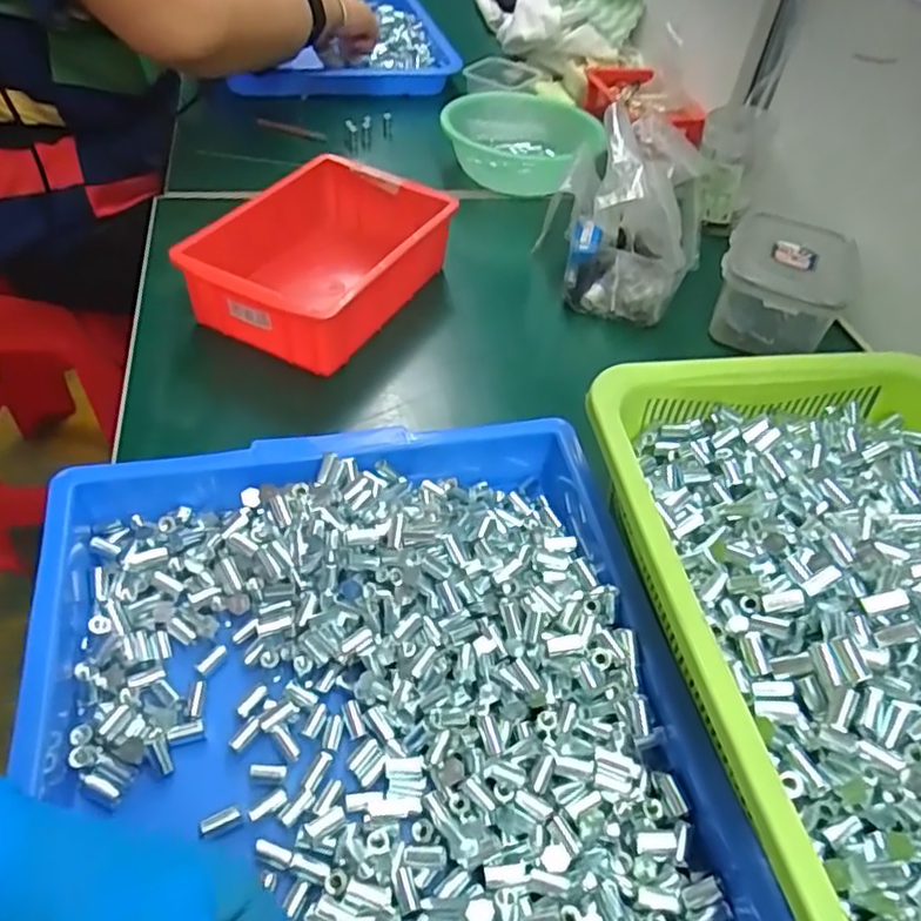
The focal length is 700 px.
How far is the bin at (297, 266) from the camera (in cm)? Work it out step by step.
Edge pixels: (216, 331), (444, 191)
Actual size: about 21.2 cm
Size in pixels = sqrt((444 - 216)^2 + (331 - 191)^2) = 268 px
Depth = focal length * actual size / size in pixels = 700 * 21.2 / 268 = 55.4 cm
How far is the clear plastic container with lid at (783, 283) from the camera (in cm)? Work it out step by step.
Edge pixels: (788, 218), (751, 354)
Actual size: about 11.5 cm
Size in pixels = sqrt((788 - 751)^2 + (354 - 218)^2) = 141 px
Depth = focal length * actual size / size in pixels = 700 * 11.5 / 141 = 57.1 cm
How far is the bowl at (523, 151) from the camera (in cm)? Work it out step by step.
Edge pixels: (439, 122), (607, 143)
Actual size: about 17.7 cm
Size in pixels = sqrt((607 - 439)^2 + (143 - 122)^2) = 169 px
Depth = focal length * actual size / size in pixels = 700 * 17.7 / 169 = 73.3 cm
